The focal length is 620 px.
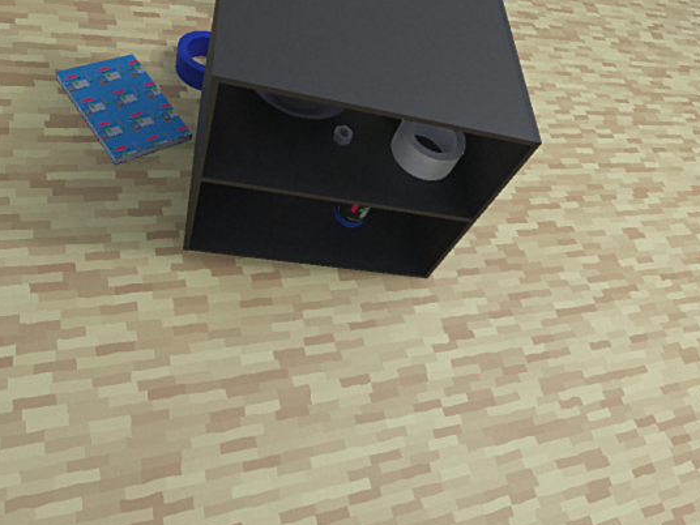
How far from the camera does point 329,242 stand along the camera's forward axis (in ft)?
3.464

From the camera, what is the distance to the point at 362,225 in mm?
1096

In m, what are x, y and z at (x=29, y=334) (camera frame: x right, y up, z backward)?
(-0.428, -0.097, -0.841)

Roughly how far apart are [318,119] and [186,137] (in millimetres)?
271

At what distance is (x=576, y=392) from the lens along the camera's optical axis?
1066 millimetres

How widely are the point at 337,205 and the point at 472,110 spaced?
0.358 m

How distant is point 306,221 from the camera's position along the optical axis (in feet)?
3.487

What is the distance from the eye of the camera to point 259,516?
0.814 meters

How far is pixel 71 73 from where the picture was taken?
3.470ft

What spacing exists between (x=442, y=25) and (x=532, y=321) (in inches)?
21.75

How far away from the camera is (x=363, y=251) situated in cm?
106.8

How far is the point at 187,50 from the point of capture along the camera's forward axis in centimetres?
114.7

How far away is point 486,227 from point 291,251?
1.335ft

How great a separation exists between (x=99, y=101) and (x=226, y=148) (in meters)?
0.333

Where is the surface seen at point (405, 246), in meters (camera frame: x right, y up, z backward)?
(0.100, 0.029, -1.102)

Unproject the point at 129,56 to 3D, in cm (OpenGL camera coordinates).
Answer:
(-39.6, 37.1, -111.6)

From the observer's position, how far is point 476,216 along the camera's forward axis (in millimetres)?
927

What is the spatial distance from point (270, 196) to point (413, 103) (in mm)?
391
